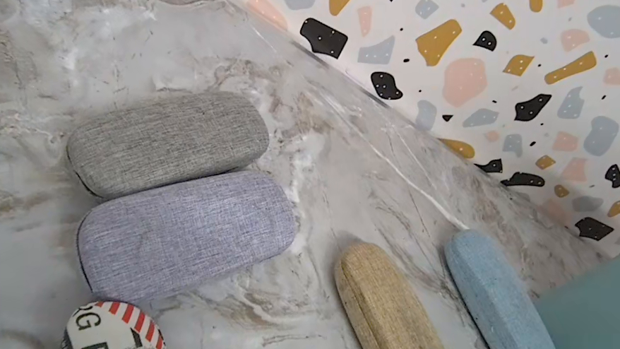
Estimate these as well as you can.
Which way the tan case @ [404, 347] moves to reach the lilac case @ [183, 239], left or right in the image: left.
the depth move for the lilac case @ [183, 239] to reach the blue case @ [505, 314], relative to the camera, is farther
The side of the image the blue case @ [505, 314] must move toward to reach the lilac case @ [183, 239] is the left.
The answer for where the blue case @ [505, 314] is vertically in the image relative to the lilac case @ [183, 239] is down.
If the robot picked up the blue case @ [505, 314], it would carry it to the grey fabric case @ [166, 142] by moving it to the left in the frame.
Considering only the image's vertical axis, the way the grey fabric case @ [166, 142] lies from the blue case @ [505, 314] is up.
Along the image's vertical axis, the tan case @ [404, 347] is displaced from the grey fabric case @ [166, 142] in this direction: down.
